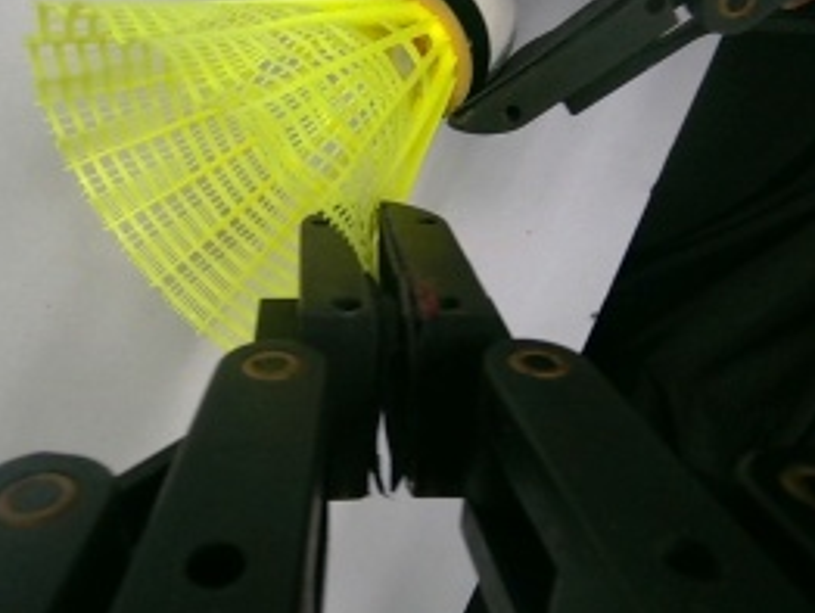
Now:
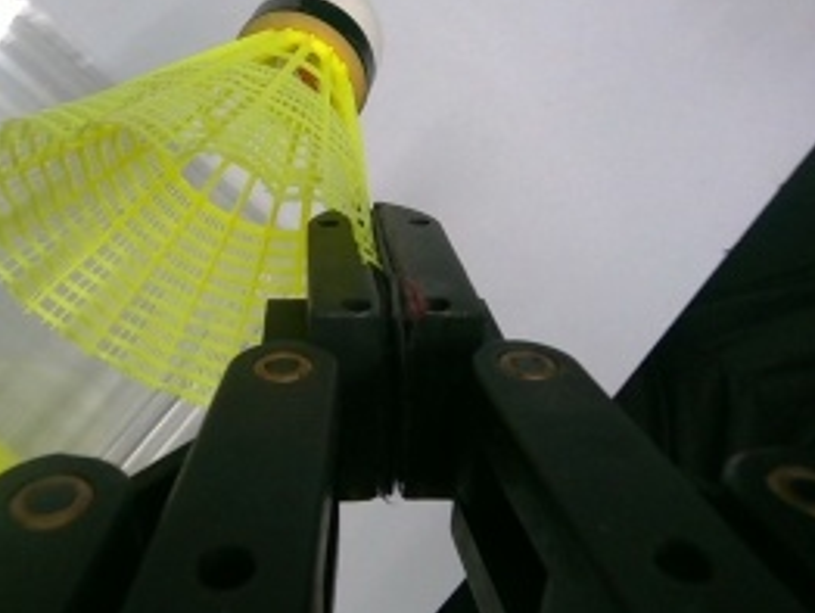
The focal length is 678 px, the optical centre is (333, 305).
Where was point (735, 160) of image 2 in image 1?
[574, 177]
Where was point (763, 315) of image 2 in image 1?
[696, 288]
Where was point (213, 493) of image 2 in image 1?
on the gripper
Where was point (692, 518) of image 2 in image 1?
on the gripper
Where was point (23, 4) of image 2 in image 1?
out of view
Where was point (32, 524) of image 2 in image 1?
on the gripper
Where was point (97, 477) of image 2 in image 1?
on the gripper
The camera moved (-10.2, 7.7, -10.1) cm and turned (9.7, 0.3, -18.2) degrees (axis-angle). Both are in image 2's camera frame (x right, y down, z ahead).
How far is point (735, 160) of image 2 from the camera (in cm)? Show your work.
In image 1: (574, 177)
Lens distortion: small
Without the rotation = (574, 177) rotated by (-9.7, -0.3, 18.2) degrees = (578, 371)
Shift in y = 371 - 160 = 211 px
Pixels from centre = 371 - 305 = 66 px
Depth = (focal length * move down - pixels from centre * move ahead) / shift = (678 * 7.7 - 66 * (-10.1)) / 211 = (5220.6 - (-666.6)) / 211 = 5887.2 / 211 = 27.9 cm
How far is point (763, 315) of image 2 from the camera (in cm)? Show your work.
In image 1: (696, 288)
Lens distortion: small
Without the rotation = (696, 288) rotated by (-9.7, -0.3, 18.2) degrees = (669, 518)
Shift in y = 518 - 315 = 203 px
Pixels from centre = 518 - 305 = 213 px
Depth = (focal length * move down - pixels from centre * move ahead) / shift = (678 * 7.7 - 213 * (-10.1)) / 203 = (5220.6 - (-2151.3)) / 203 = 7371.9 / 203 = 36.3 cm
